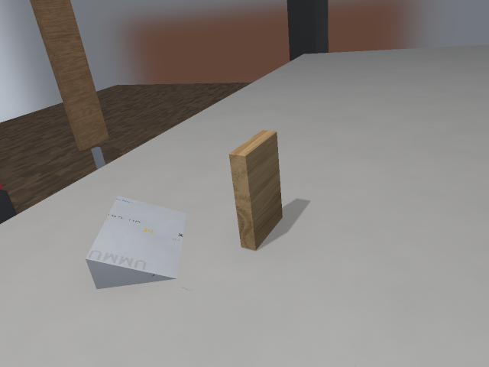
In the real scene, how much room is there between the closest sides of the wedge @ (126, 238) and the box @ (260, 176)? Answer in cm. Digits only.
5

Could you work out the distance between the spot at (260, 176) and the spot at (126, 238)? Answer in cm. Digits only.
11

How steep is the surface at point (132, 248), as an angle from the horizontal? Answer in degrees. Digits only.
25

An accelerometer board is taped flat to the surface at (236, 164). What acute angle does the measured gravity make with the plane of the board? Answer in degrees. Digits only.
0

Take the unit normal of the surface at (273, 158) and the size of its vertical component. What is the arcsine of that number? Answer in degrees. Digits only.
0

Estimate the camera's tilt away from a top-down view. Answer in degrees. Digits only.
64

